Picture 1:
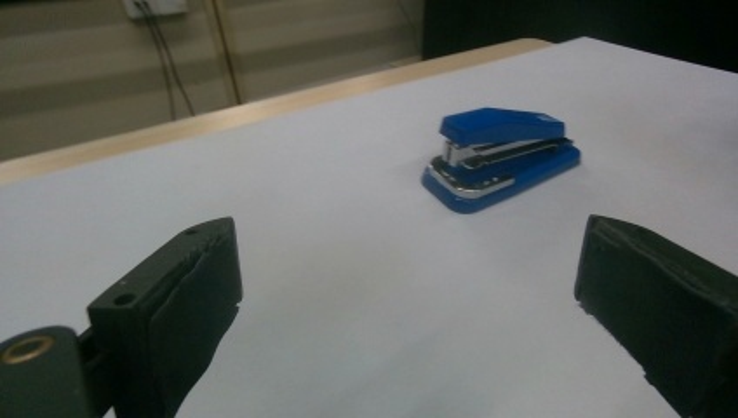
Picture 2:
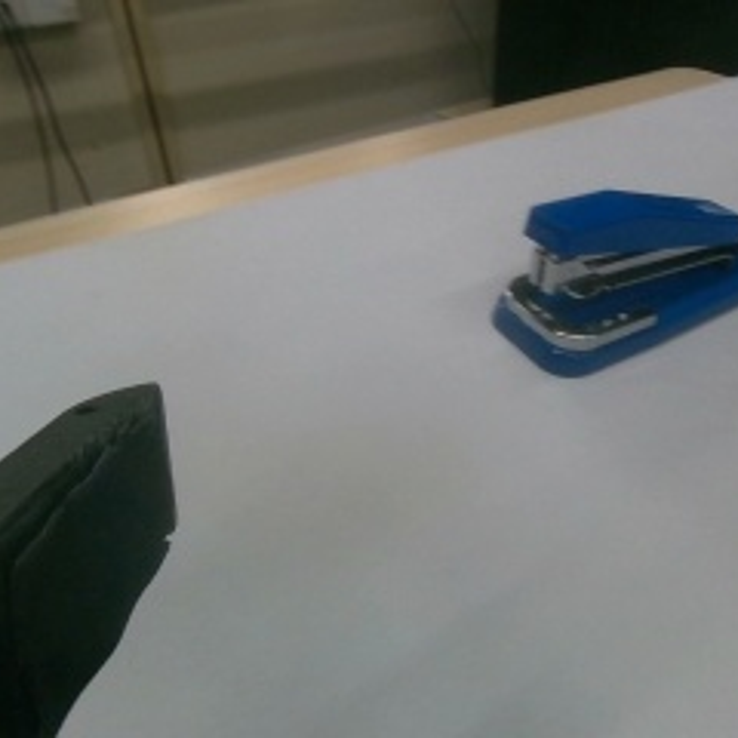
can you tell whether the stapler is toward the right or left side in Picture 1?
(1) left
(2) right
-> (2)
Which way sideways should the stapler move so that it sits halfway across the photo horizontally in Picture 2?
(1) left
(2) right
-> (1)
